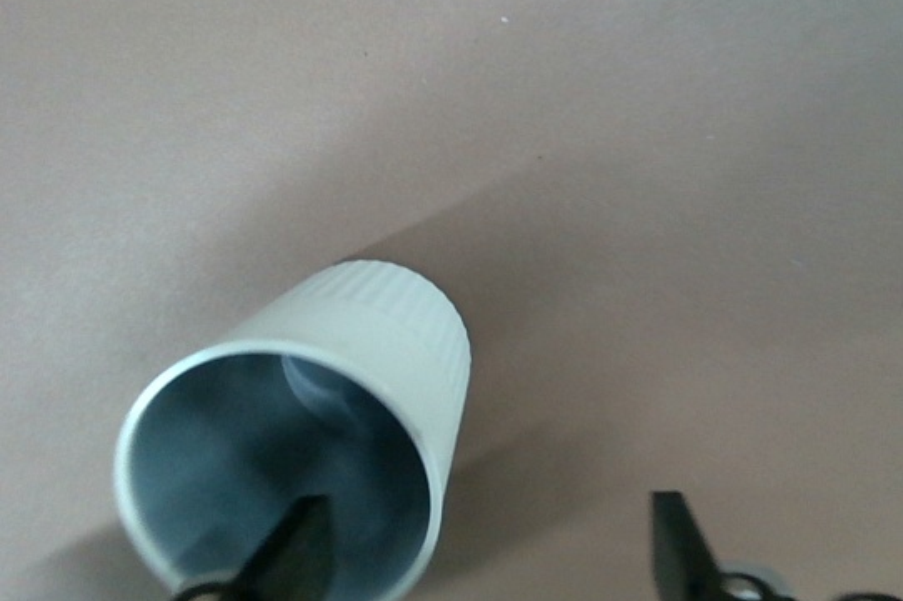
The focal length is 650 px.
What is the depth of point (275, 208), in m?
0.23
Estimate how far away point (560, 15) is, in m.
0.22
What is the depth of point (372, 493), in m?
0.20
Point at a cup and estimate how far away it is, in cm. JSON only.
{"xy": [335, 395], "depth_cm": 22.0}
